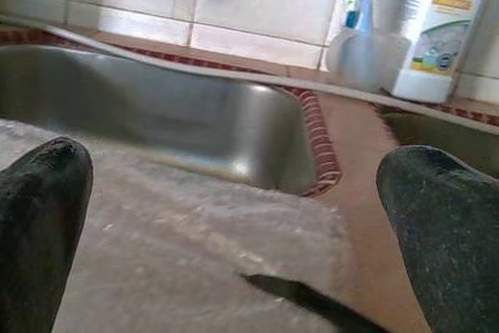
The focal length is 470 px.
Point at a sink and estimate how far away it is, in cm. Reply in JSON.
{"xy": [114, 108], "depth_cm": 65.2}
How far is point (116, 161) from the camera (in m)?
0.279
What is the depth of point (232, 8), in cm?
67.1
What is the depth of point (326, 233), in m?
0.252
